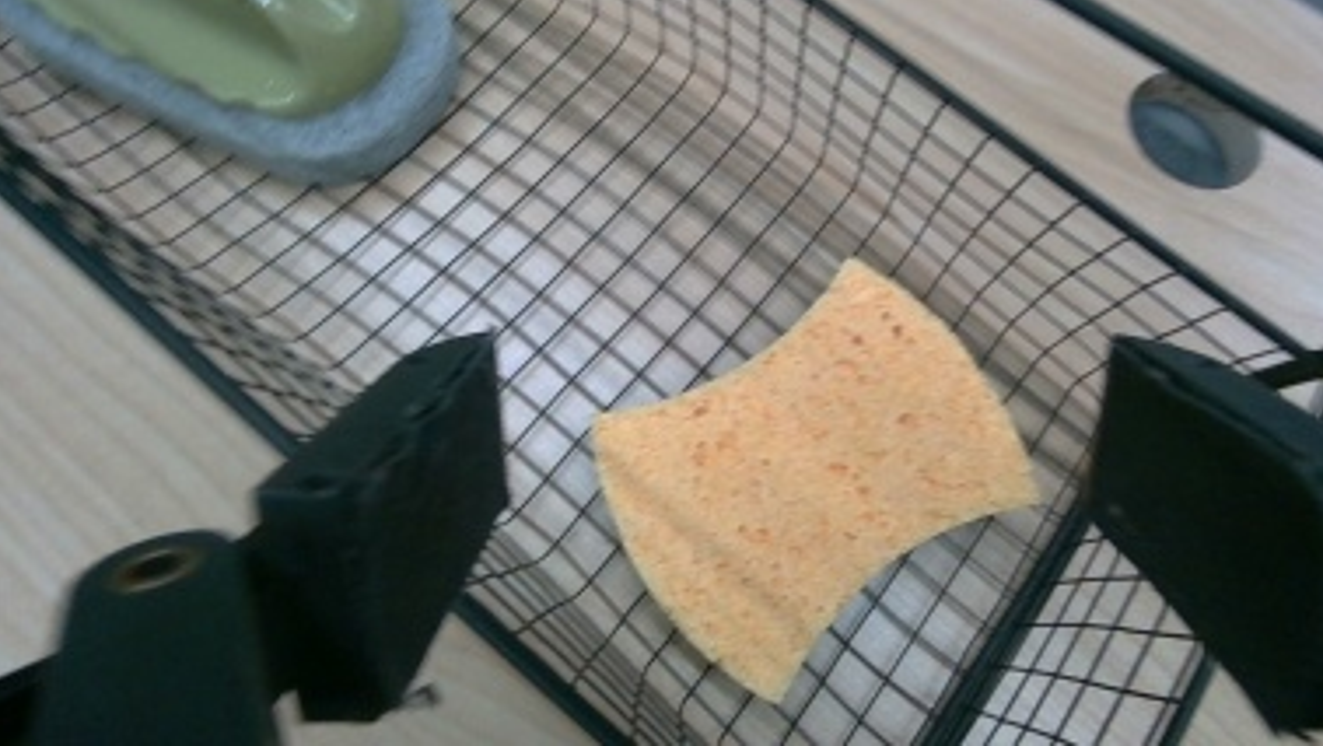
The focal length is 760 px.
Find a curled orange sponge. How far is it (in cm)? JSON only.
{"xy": [813, 478], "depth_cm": 18.5}
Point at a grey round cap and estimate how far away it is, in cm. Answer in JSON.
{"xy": [1195, 124], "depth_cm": 27.5}
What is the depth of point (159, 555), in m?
0.061
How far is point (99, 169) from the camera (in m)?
0.226
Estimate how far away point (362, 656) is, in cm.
6.4
